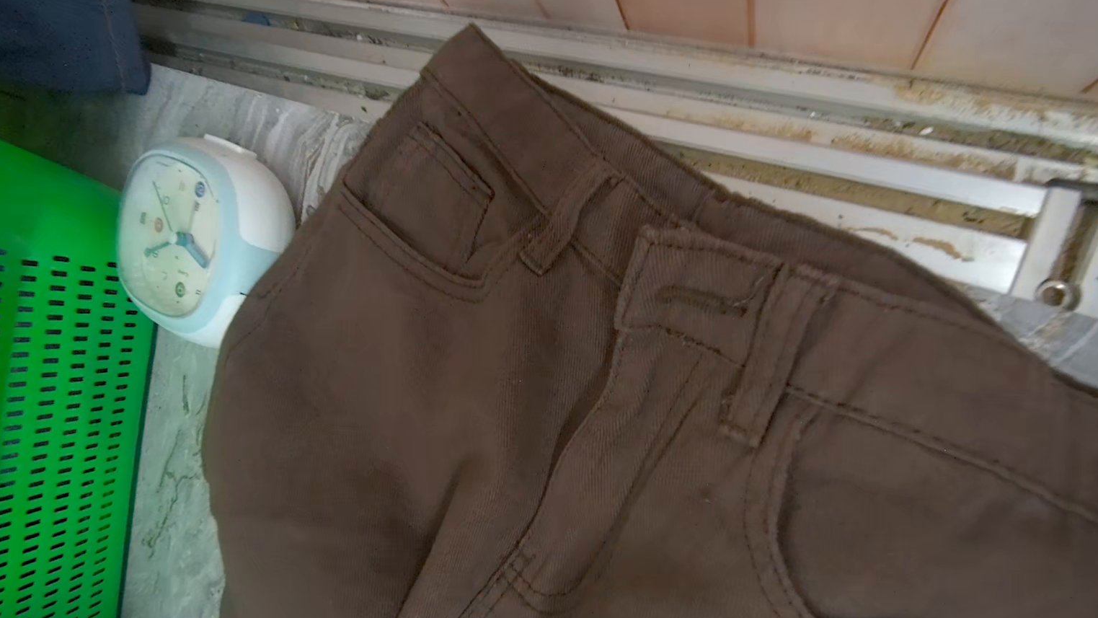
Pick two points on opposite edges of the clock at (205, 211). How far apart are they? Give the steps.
Actual size ~ 9.8 cm
Edge pixels: (140, 307), (248, 150)
Apparent size = sqrt((248 - 140)**2 + (307 - 150)**2) = 191 px
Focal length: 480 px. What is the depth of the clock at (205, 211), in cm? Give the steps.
Depth = focal length * actual size / apparent size = 480 * 9.8 / 191 = 24.6 cm
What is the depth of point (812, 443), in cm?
14.9
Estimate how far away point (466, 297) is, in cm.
21.1
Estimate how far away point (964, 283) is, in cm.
17.2
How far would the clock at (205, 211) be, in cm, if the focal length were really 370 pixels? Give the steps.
Depth = focal length * actual size / apparent size = 370 * 9.8 / 191 = 19.0 cm
